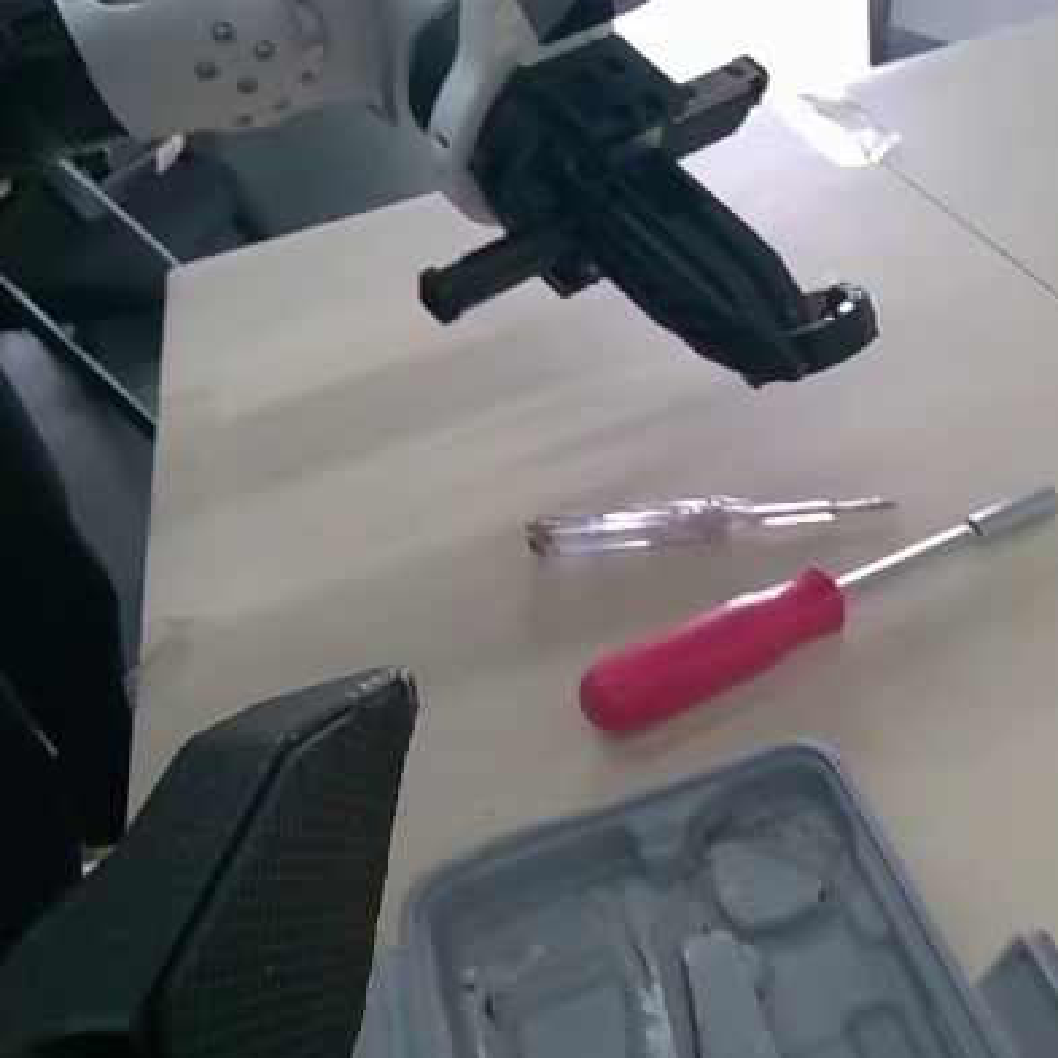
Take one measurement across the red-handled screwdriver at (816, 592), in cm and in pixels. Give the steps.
Real size ≈ 2.2 cm
Edges: (806, 569), (833, 631)
Size in pixels = √((833 - 806)² + (631 - 569)²) = 68 px
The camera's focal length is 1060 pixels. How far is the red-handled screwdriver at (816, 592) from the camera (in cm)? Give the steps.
Distance from the camera = focal length · real size / size in pixels = 1060 · 2.2 / 68 = 34.3 cm
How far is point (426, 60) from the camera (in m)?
0.301
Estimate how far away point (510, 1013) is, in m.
0.268
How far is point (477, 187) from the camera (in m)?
0.308
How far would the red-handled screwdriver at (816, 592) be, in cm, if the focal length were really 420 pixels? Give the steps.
Distance from the camera = focal length · real size / size in pixels = 420 · 2.2 / 68 = 13.6 cm
